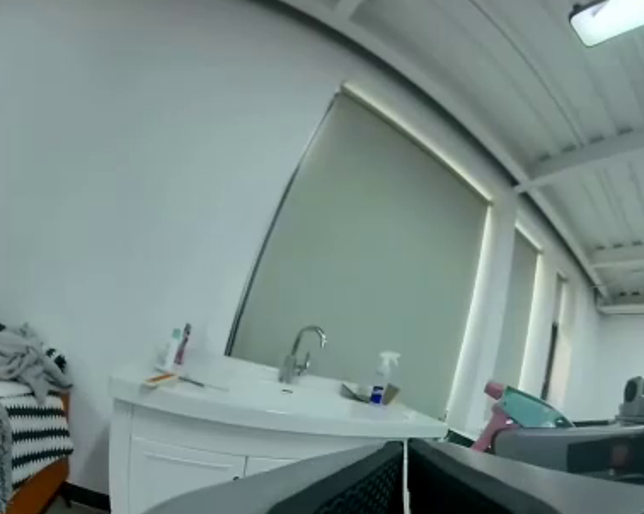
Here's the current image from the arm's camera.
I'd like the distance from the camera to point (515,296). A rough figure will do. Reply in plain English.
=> Depth: 2.0 m.
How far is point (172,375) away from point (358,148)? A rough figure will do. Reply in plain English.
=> Close to 1.6 m.
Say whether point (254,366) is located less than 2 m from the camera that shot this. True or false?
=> True.
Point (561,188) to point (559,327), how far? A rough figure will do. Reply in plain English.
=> Just about 1.8 m.
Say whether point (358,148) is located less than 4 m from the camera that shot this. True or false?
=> True.
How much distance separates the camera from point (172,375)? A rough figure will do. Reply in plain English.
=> About 0.6 m.
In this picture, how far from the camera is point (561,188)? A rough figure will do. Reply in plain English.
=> The depth is 1.8 m.
